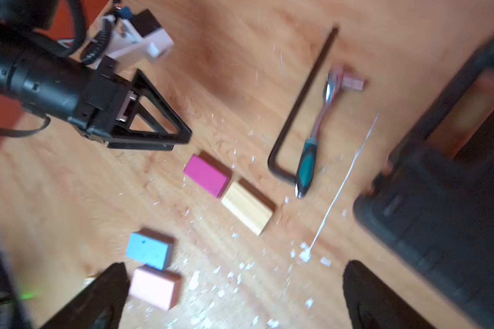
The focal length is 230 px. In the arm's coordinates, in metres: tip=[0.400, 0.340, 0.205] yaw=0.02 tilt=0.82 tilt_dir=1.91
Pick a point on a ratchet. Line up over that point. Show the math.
Ratchet: pixel (309, 152)
Spot straight below the gripper: (289, 240)
Offset right in the image ≈ 0.031 m
Offset up in the image ≈ 0.090 m
Image right, in the arm's axes = (cos(yaw), sin(yaw)) = (cos(0.02), sin(0.02)) = (1.000, 0.020)
Image up, in the arm's axes = (-sin(yaw), cos(yaw)) = (-0.020, 1.000)
Move = offset right × image right + offset up × image up = 0.031 × (1.000, 0.020) + 0.090 × (-0.020, 1.000) = (0.029, 0.091) m
Goal = tip + move = (0.400, 0.340) + (0.029, 0.091) = (0.429, 0.431) m
Length of the move = √(0.029² + 0.091²) = 0.096 m
Lined up before moving (within 0.02 m)? 0.096 ≥ 0.02, so no
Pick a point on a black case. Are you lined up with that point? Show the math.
Black case: pixel (485, 174)
Spot straight below the gripper: (289, 240)
Offset right in the image ≈ 0.162 m
Offset up in the image ≈ 0.056 m
Image right, in the arm's axes = (cos(yaw), sin(yaw)) = (cos(0.02), sin(0.02)) = (1.000, 0.020)
Image up, in the arm's axes = (-sin(yaw), cos(yaw)) = (-0.020, 1.000)
Move = offset right × image right + offset up × image up = 0.162 × (1.000, 0.020) + 0.056 × (-0.020, 1.000) = (0.161, 0.059) m
Goal = tip + move = (0.400, 0.340) + (0.161, 0.059) = (0.561, 0.399) m
Length of the move = √(0.161² + 0.059²) = 0.171 m
Lined up (within 0.02 m)? 0.171 ≥ 0.02, so no
